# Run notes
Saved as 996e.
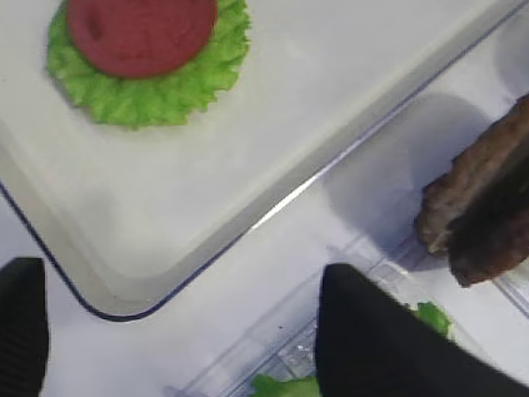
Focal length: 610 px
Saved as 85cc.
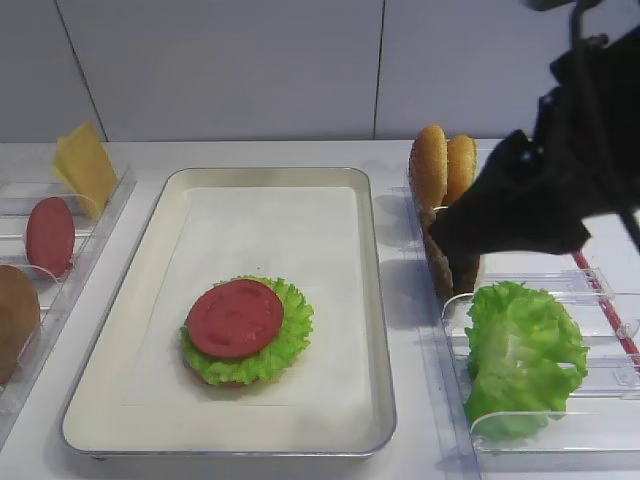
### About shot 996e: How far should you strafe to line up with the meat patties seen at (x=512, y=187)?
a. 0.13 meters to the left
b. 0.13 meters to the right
b. 0.13 meters to the right

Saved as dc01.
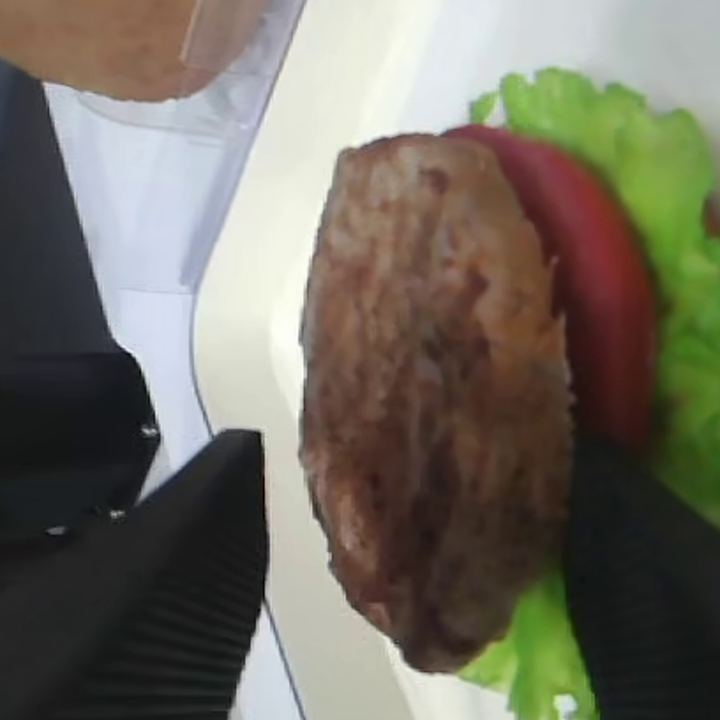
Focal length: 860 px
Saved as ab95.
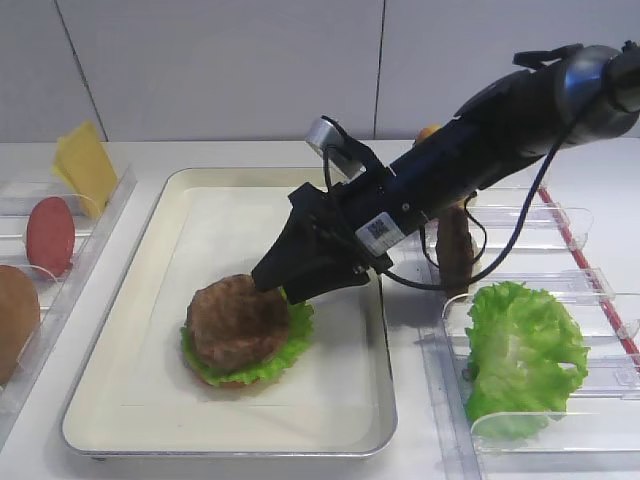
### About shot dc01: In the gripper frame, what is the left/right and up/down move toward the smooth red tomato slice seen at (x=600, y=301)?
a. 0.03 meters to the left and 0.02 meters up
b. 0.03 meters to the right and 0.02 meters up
b. 0.03 meters to the right and 0.02 meters up

